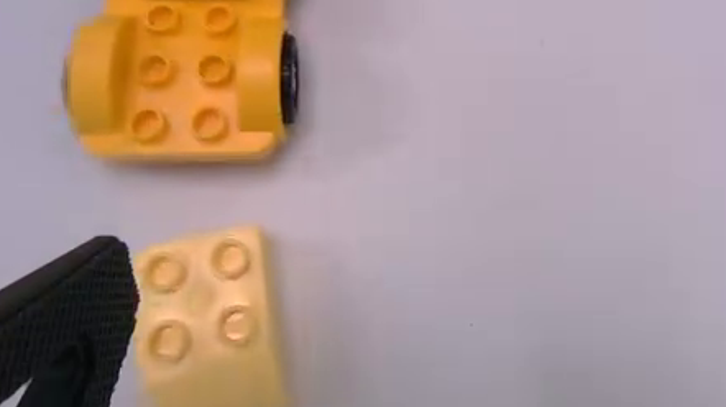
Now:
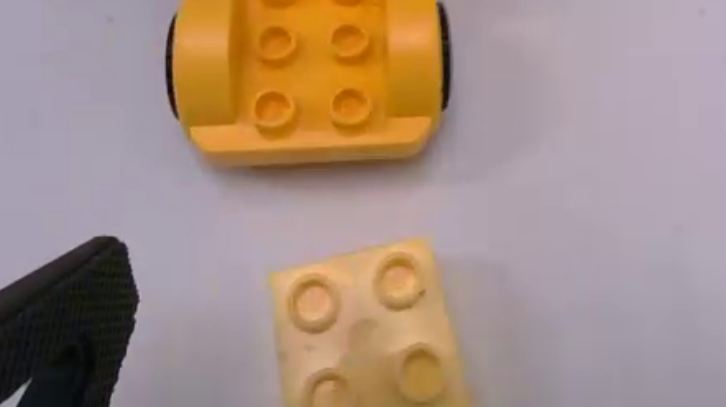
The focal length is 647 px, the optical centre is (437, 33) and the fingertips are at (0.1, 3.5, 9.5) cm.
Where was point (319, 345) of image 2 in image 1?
[165, 302]
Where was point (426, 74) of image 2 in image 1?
[266, 101]
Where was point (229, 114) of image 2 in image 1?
[109, 127]
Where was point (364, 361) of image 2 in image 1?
[196, 315]
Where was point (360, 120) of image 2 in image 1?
[215, 134]
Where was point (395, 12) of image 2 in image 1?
[245, 50]
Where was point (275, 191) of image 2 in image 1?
[155, 180]
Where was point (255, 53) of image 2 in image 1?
[135, 77]
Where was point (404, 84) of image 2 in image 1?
[250, 108]
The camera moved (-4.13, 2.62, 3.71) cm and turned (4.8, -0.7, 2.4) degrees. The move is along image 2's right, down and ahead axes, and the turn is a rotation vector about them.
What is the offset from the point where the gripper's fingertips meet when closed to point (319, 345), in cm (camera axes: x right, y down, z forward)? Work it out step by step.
Match in image 1: (165, 302)
Lens distortion: small
Corrected for the turn = (165, 302) rotated by (-4.8, 0.7, -2.4) degrees = (177, 378)
Disparity in x = 177 - 319 = -142 px
Pixels from centre = 177 - 437 = -260 px
Depth = (focal length * move right - pixels from centre * move ahead) / disparity = (647 * (-4.13) - (-260) * 3.71) / (-142) = (-2672.11 - (-964.6)) / (-142) = -1707.51 / (-142) = 12.0 cm
Right of the camera = (x - centre x) * depth / focal length = (319 - 437) * 12.0 / 647 = -2.2 cm
Down from the camera = (y - centre y) * depth / focal length = (345 - 33) * 12.0 / 647 = 5.8 cm
From the fingertips = (right, down, depth) - fingertips = (-2.2, 5.8, 12.0) - (0.1, 3.5, 9.5) = (-2.3, 2.3, 2.5) cm
Between the fingers? no
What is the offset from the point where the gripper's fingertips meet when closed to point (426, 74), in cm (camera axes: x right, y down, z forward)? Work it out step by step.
Match in image 1: (266, 101)
Lens distortion: small
Corrected for the turn = (266, 101) rotated by (-4.8, 0.7, -2.4) degrees = (276, 163)
Disparity in x = 276 - 426 = -150 px
Pixels from centre = 276 - 437 = -161 px
Depth = (focal length * move right - pixels from centre * move ahead) / disparity = (647 * (-4.13) - (-161) * 3.71) / (-150) = (-2672.11 - (-597.31)) / (-150) = -2074.8 / (-150) = 13.8 cm
Right of the camera = (x - centre x) * depth / focal length = (426 - 437) * 13.8 / 647 = -0.2 cm
Down from the camera = (y - centre y) * depth / focal length = (74 - 33) * 13.8 / 647 = 0.9 cm
From the fingertips = (right, down, depth) - fingertips = (-0.2, 0.9, 13.8) - (0.1, 3.5, 9.5) = (-0.3, -2.6, 4.3) cm
Between the fingers? no
